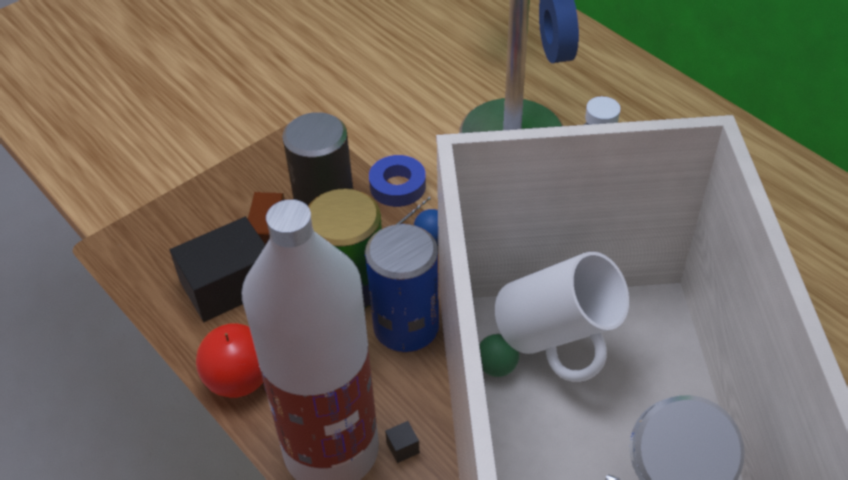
Quick one: depth of the spot at pixel (802, 420)?
Answer:
Maybe 736 millimeters.
In the actual world, the can at pixel (403, 287) is how far from the spot at pixel (253, 202)?
Answer:
I get 272 millimeters.
Measure the straight-line distance from the spot at pixel (664, 185) to the spot at pixel (660, 403).
Answer:
222 millimeters or so.
In this image, is the can at pixel (403, 287) over 500 millimeters away from the camera? (Y/N)
Answer:
Y
I want to know how far the cube at pixel (402, 441) is from the camera.
Answer:
It's roughly 887 millimeters from the lens.
How far is the spot at pixel (802, 420) located from the cube at pixel (402, 441)?
Answer:
Straight line: 338 millimeters.
